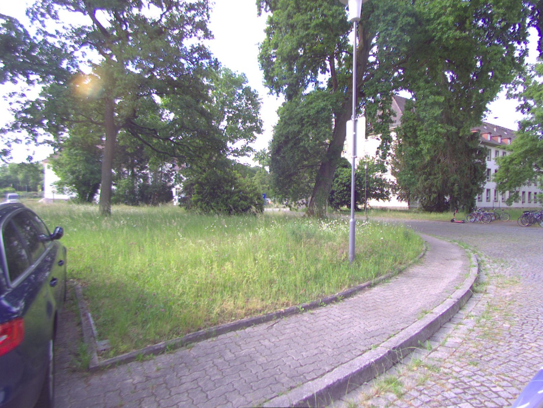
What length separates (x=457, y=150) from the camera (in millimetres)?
31374

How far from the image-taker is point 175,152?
25752 millimetres

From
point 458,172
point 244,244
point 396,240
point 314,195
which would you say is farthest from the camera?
point 458,172

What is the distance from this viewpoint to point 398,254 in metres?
7.69

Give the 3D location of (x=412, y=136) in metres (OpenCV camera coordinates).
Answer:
(6.32, -2.89, 14.92)

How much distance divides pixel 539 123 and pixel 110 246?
48962 mm

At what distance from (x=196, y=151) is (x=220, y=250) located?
19889 mm

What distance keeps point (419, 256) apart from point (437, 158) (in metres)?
33.0

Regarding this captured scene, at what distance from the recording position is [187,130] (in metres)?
21.7

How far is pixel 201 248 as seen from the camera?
19.7 feet

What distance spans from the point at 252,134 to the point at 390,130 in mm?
24338

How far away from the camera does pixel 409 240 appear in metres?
10.1

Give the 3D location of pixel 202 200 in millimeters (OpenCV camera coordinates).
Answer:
(-5077, -255, 25103)

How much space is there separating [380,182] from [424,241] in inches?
1139

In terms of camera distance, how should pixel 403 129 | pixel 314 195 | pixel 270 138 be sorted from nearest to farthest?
1. pixel 403 129
2. pixel 270 138
3. pixel 314 195

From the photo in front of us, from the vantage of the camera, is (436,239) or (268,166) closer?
(436,239)

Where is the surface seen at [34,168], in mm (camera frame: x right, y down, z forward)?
(-10593, -1512, 15393)

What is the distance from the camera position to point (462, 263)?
8070 millimetres

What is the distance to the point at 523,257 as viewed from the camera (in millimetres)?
9269

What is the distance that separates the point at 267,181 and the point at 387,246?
36.2ft

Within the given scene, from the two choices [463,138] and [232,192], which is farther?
[463,138]

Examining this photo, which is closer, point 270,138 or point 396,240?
point 396,240

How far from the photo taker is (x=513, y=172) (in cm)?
4322
